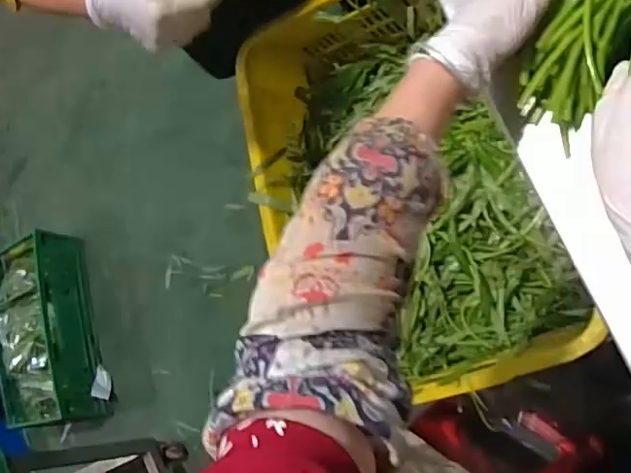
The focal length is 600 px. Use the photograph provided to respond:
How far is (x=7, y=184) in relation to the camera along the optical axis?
6.989 feet

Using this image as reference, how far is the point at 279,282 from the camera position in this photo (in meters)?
0.312

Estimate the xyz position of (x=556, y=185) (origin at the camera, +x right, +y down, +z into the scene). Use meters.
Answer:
(0.190, -0.039, 0.443)

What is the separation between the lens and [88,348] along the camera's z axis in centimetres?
188.9

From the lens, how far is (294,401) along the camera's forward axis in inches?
10.20

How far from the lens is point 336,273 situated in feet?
1.023

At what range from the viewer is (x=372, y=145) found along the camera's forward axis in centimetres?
34.3

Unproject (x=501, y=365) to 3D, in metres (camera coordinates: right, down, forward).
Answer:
(0.209, 0.156, 0.666)

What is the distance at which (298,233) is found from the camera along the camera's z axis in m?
0.327

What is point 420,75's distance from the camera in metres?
0.382

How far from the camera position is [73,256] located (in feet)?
6.162

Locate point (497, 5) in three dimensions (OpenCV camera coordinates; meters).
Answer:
(0.125, -0.165, 0.388)
